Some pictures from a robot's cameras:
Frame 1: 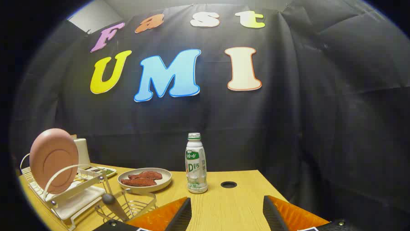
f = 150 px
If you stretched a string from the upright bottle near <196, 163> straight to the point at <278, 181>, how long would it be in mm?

484

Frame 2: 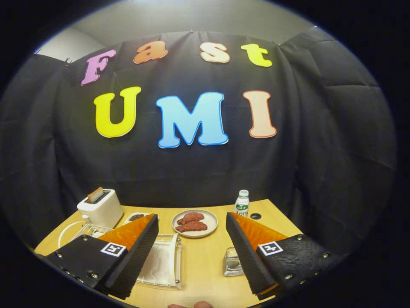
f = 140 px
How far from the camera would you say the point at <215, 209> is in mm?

688

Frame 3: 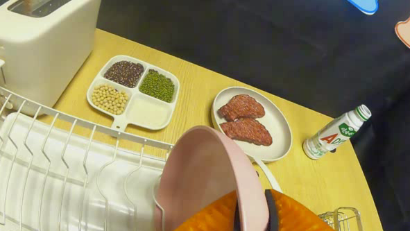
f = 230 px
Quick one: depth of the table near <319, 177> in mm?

484

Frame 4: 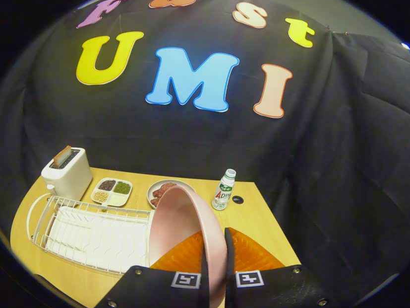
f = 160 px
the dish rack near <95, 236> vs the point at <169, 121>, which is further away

point at <169, 121>

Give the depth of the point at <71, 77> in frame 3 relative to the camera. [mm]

376

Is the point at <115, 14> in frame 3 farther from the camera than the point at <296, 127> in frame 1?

No.

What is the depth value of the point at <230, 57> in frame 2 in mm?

645

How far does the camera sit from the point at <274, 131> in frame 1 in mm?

637

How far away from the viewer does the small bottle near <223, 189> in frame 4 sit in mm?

557

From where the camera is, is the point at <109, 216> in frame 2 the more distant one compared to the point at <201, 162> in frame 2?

No.

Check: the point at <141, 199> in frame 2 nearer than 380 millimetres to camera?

No.

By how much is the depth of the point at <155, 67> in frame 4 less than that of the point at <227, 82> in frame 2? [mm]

101

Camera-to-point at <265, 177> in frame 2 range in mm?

742

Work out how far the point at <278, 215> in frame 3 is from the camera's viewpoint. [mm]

101

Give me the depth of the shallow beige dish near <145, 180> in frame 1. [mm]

415

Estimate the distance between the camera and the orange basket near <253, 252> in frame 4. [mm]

84

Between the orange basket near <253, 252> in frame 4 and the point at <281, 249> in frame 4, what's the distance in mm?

524

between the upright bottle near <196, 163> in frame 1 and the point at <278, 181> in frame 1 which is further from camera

point at <278, 181> in frame 1

